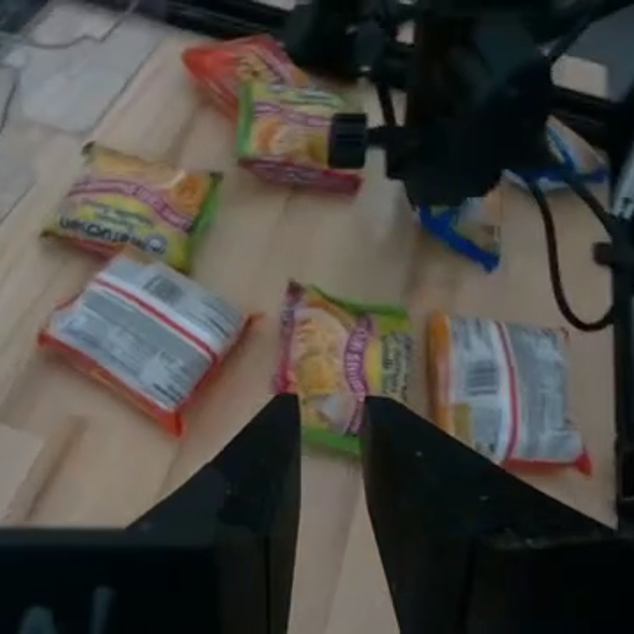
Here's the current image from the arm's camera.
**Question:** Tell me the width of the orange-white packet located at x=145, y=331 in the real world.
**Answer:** 119 mm or so.

